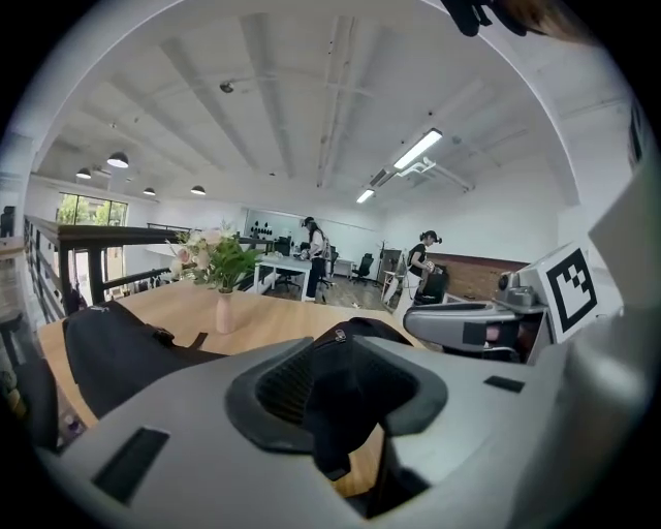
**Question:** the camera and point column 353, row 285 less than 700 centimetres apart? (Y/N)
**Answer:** Y.

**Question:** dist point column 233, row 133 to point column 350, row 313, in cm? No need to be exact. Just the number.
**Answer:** 484

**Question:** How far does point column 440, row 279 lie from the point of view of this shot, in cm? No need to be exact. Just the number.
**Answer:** 285

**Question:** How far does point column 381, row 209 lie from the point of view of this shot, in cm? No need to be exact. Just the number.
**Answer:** 552

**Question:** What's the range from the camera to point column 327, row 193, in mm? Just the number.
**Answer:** 5470

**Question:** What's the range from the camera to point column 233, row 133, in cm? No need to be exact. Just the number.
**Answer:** 288

